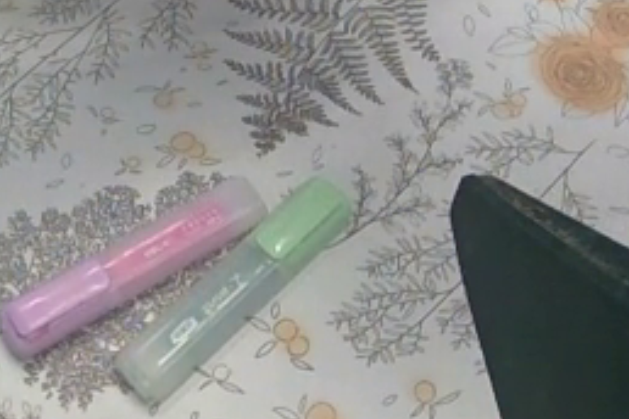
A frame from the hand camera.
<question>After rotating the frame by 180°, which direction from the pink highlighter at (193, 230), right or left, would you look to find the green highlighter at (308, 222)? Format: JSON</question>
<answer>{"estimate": "left"}</answer>
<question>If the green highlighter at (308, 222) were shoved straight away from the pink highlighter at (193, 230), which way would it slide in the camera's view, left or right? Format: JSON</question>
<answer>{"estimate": "right"}</answer>
